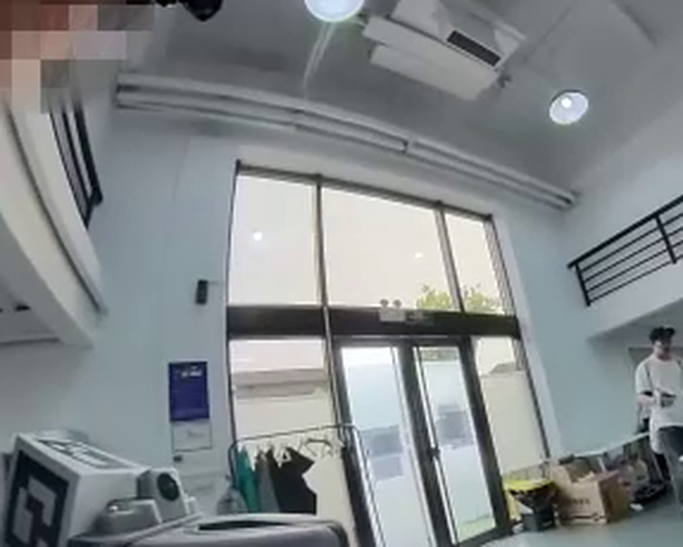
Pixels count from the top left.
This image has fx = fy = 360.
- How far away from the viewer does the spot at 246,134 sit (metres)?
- 4.3 m
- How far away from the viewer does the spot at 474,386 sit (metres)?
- 3.8 m
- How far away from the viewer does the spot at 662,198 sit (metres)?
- 3.7 m
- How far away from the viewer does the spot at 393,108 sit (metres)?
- 5.0 m
